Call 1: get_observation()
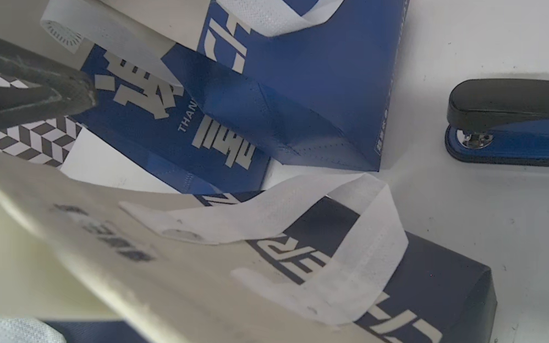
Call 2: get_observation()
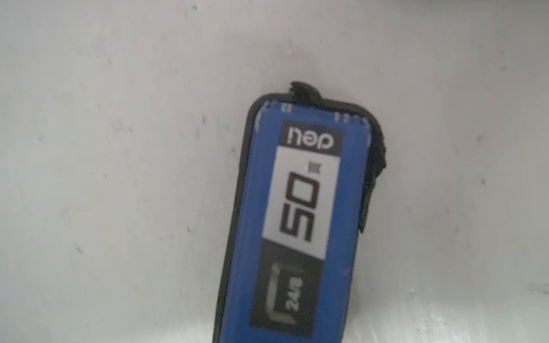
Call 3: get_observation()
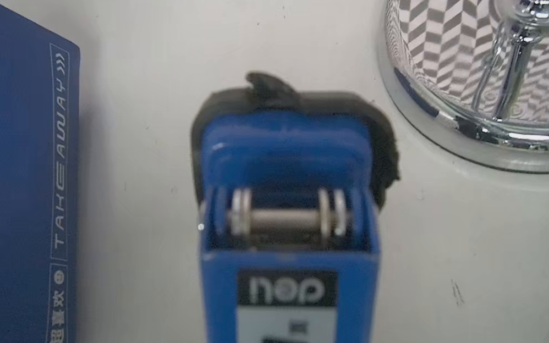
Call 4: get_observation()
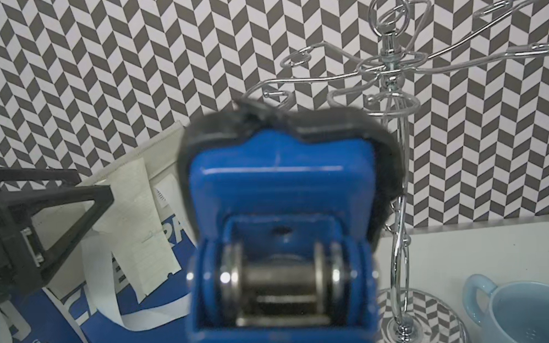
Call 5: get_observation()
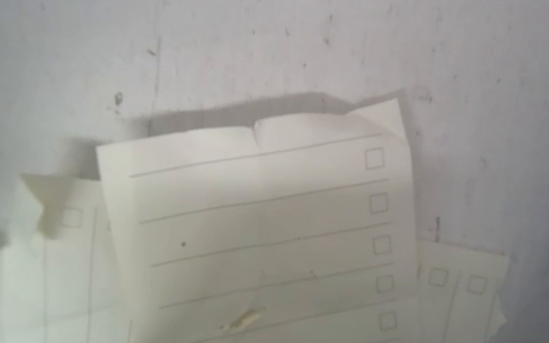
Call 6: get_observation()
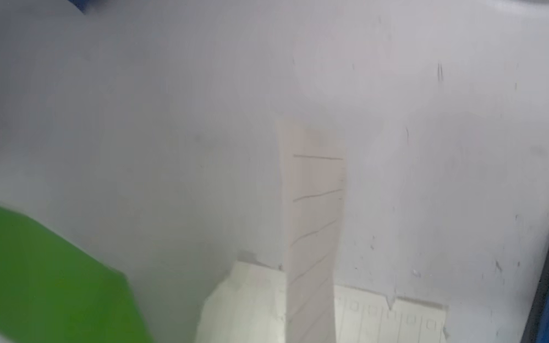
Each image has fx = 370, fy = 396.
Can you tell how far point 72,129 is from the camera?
Approximately 9.5 inches

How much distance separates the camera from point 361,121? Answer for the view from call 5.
Approximately 3.6 inches

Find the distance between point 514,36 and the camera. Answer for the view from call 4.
Approximately 19.4 inches

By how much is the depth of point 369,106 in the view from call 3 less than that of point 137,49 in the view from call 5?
1.3 inches

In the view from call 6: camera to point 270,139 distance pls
Approximately 8.8 inches

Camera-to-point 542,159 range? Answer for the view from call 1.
Approximately 10.2 inches

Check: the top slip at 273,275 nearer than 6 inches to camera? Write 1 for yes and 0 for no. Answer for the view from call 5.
1

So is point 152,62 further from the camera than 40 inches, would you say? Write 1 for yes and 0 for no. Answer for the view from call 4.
0

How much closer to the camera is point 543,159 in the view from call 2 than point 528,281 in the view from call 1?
5.0 inches

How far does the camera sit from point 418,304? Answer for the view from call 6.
Approximately 7.8 inches

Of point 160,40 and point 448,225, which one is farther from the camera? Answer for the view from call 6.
Point 160,40

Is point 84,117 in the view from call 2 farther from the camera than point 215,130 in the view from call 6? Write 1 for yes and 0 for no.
0

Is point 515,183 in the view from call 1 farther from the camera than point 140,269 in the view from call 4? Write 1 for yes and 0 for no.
0

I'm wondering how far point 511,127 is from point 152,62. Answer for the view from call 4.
Approximately 20.8 inches

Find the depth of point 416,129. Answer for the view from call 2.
Approximately 4.8 inches

